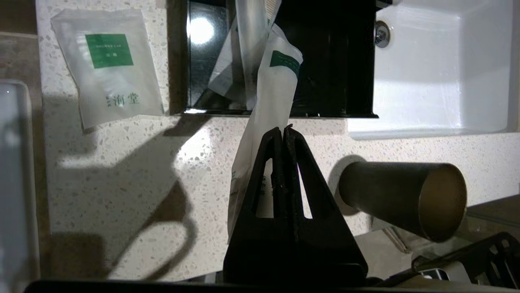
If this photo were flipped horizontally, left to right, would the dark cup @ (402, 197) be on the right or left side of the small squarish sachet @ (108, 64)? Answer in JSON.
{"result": "left"}
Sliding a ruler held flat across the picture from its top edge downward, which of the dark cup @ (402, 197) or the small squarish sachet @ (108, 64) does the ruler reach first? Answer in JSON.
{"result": "the small squarish sachet"}
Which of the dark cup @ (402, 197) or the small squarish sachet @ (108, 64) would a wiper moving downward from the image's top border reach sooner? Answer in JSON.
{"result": "the small squarish sachet"}
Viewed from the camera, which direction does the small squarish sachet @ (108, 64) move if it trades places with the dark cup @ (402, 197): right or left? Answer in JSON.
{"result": "right"}
